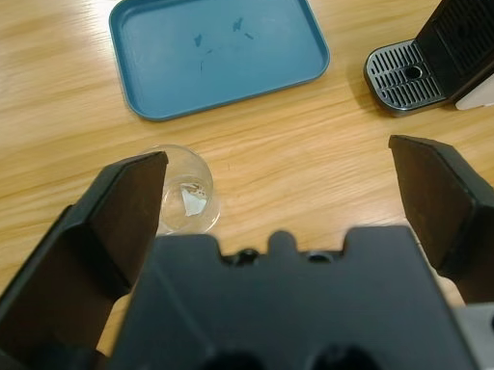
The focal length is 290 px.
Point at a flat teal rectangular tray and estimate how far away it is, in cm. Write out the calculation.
Location: (216, 37)
Edge pixels: (117, 66), (314, 18)
Apparent size = sqrt((314 - 117)^2 + (66 - 18)^2) = 203 px
True size: about 24.2 cm
Distance = focal length * true size / apparent size = 290 * 24.2 / 203 = 34.6 cm
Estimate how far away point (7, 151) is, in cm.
29.8
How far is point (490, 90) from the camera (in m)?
0.300
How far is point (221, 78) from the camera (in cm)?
33.4
